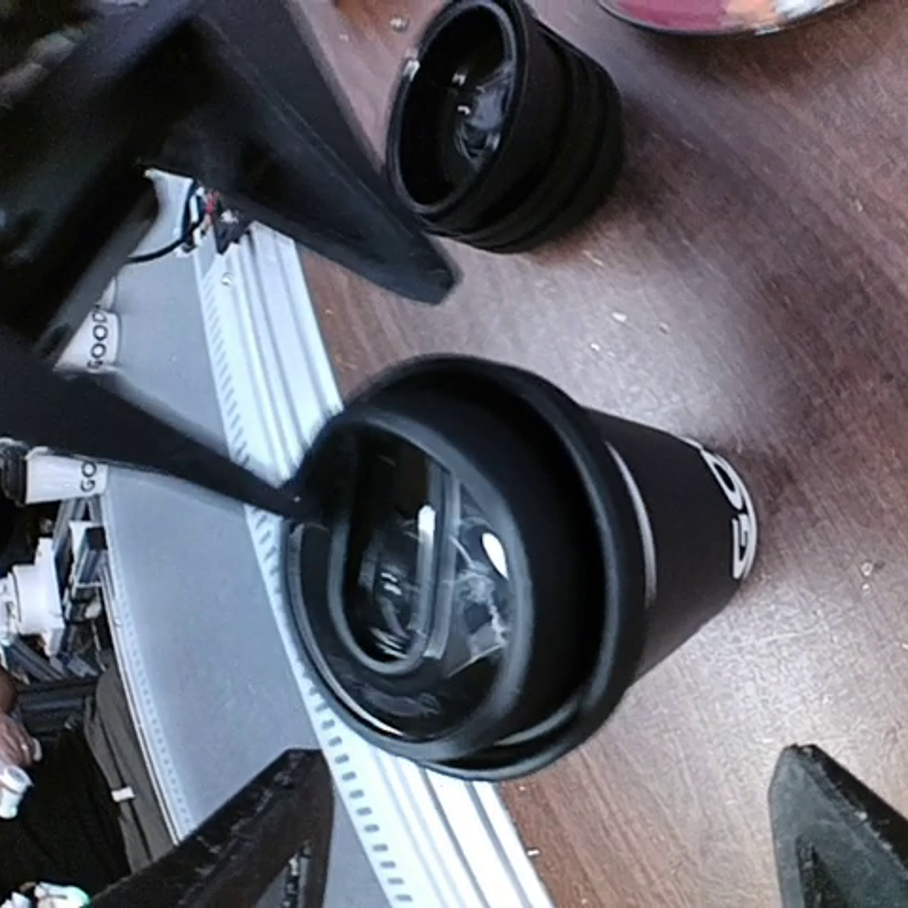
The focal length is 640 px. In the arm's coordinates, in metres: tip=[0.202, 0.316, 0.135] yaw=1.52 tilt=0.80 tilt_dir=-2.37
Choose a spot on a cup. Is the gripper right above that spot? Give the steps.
Cup: at (517, 547)
Spot straight below the gripper: (782, 647)
Error right in the picture ≈ -0.004 m
Error up in the picture ≈ 0.040 m
Picture right, in the arm's axes = (cos(yaw), sin(yaw)) = (cos(1.52), sin(1.52)) = (0.051, 0.999)
Picture up, in the arm's axes = (-sin(yaw), cos(yaw)) = (-0.999, 0.051)
Move = error right × picture right + error up × picture up = -0.004 × (0.051, 0.999) + 0.040 × (-0.999, 0.051) = (-0.040, -0.002) m
Target = tip + move = (0.202, 0.316) + (-0.040, -0.002) = (0.162, 0.314) m
Distance to move = √((-0.040)² + (-0.002)²) = 0.040 m
Lined up (within 0.02 m)? 0.040 ≥ 0.02, so no
